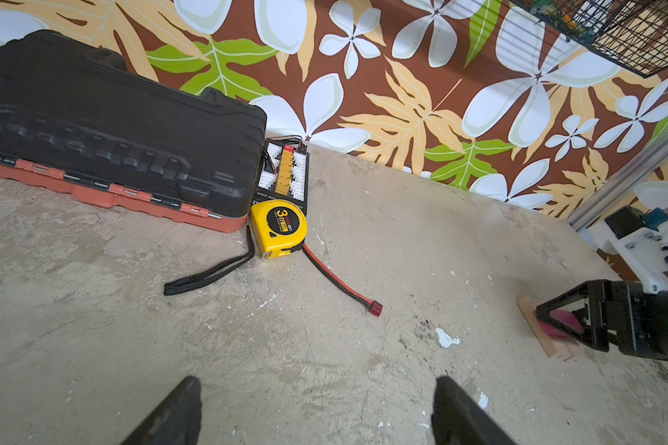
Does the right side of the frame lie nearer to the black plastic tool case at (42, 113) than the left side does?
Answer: no
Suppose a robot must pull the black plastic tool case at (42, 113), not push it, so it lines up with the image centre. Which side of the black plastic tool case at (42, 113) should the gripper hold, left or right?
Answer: right
